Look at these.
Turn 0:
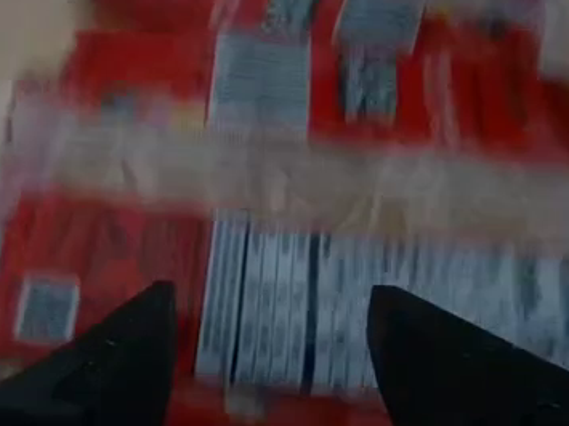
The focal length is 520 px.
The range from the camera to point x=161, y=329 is 0.086 meters.
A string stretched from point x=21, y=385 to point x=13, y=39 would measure 0.146 meters.
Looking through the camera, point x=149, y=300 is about 0.093 meters away.
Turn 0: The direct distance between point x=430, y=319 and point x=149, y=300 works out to 0.049 meters.
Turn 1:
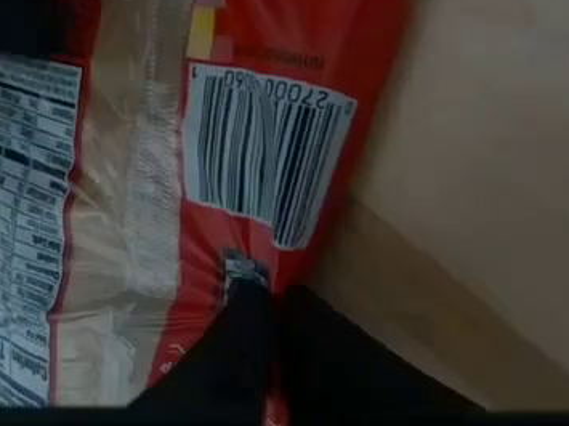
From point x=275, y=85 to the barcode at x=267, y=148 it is 0.011 meters.
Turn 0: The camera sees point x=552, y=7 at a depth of 0.218 meters.
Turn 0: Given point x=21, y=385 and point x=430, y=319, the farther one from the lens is point x=430, y=319.
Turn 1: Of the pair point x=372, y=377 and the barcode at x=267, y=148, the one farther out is the barcode at x=267, y=148.
